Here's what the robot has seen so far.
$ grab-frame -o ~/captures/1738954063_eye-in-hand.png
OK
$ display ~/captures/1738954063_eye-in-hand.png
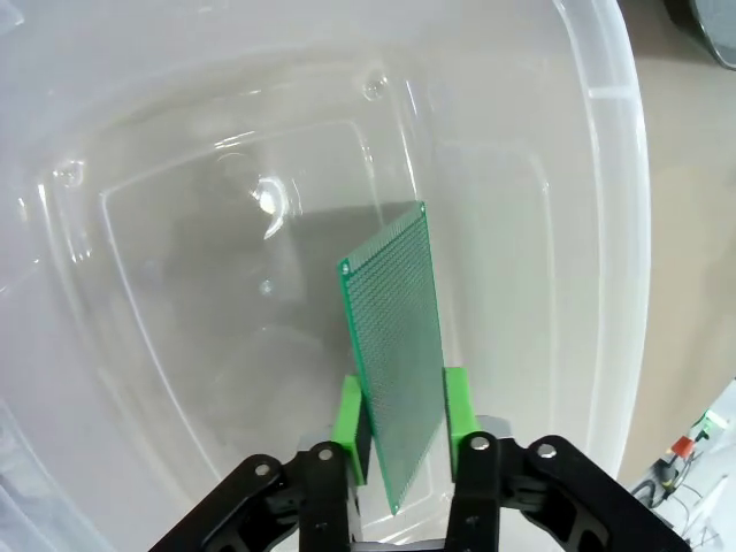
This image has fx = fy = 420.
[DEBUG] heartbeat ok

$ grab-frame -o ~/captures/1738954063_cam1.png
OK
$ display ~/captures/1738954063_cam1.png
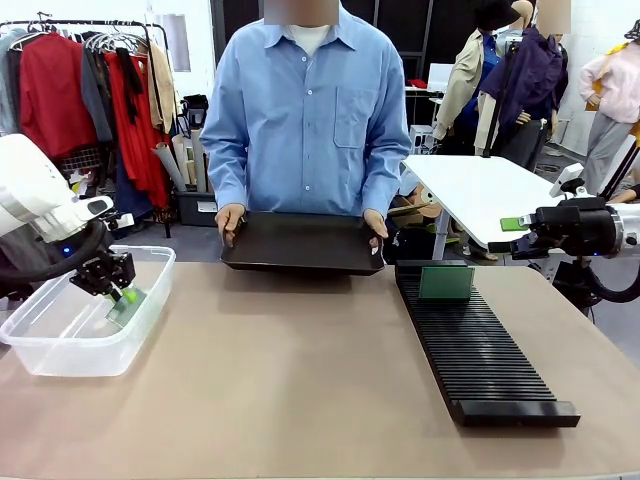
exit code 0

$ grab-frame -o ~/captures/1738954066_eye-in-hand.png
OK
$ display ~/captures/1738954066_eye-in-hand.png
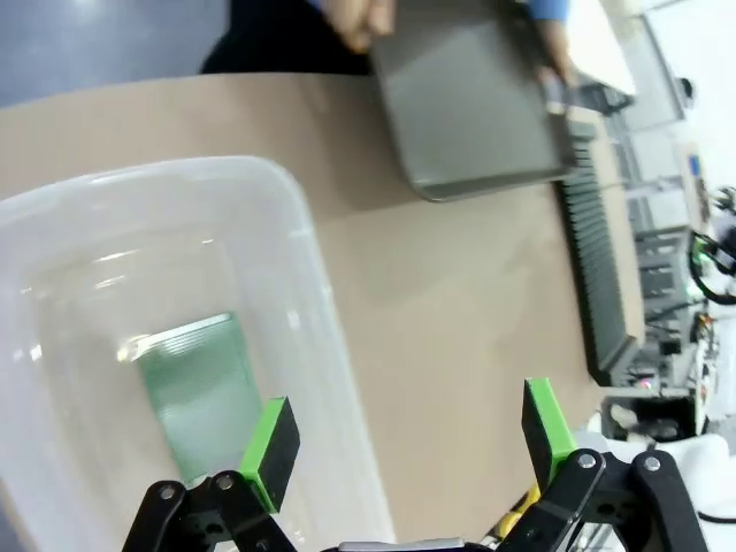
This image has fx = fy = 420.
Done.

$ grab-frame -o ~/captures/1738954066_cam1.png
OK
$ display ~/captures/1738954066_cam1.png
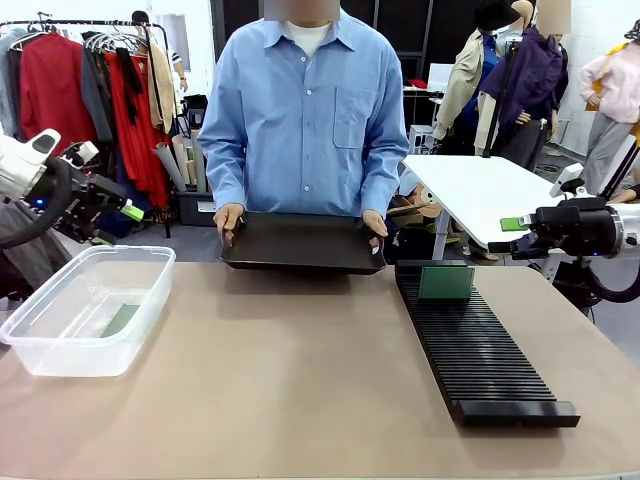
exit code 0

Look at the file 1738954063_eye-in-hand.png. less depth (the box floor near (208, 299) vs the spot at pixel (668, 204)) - the box floor near (208, 299)
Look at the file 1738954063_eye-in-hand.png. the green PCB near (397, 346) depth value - 0.147 meters
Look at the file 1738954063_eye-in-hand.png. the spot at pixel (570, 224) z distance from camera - 0.129 meters
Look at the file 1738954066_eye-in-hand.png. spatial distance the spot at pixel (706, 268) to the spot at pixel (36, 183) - 2.924 meters
